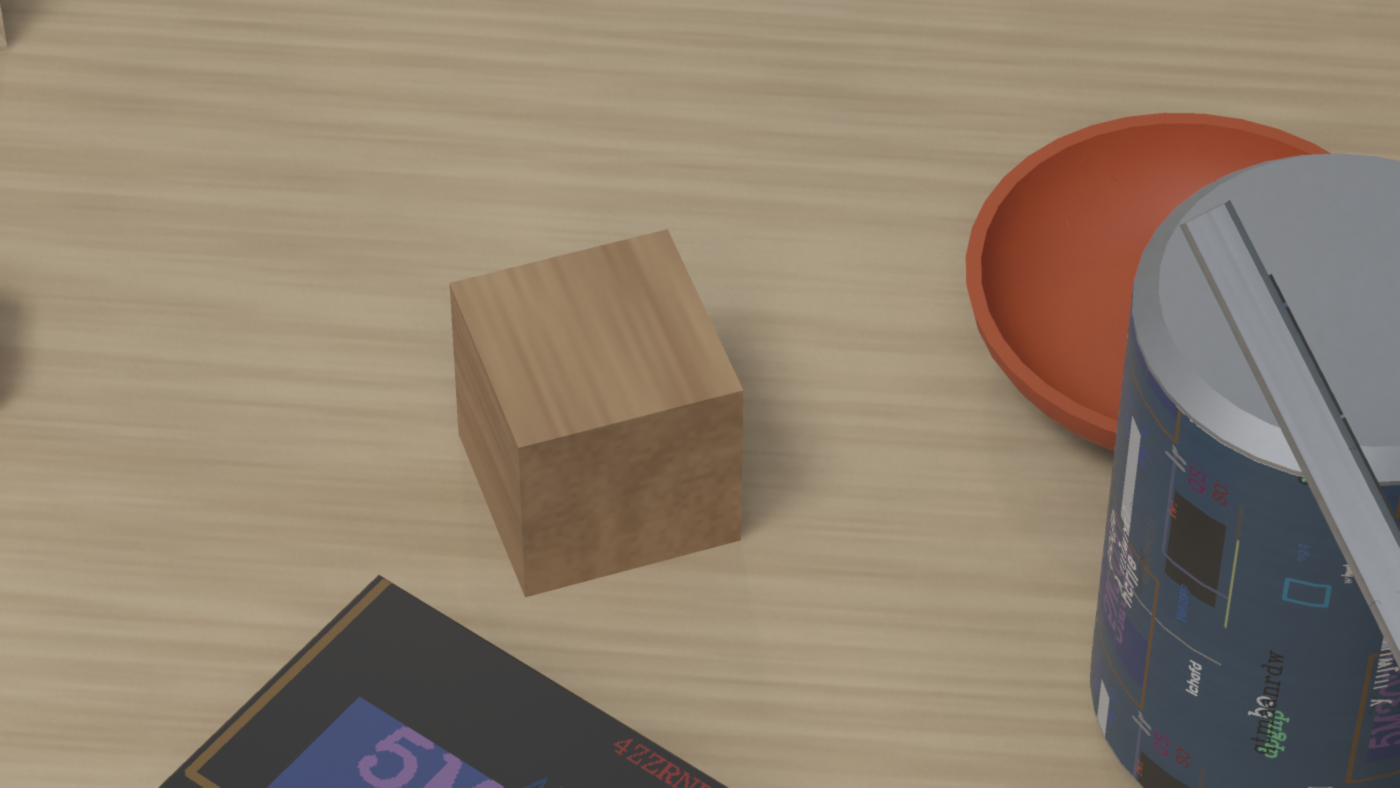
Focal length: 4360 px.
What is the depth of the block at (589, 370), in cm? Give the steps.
True size ≈ 6.1 cm
Edges: (559, 256), (641, 566)
Size in the image = √((641 - 559)² + (566 - 256)²) = 321 px
Depth = focal length · true size / size in the image = 4360 · 6.1 / 321 = 82.9 cm
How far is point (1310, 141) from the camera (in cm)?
90.0
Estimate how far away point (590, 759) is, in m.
0.759
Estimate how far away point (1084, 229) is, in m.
0.872
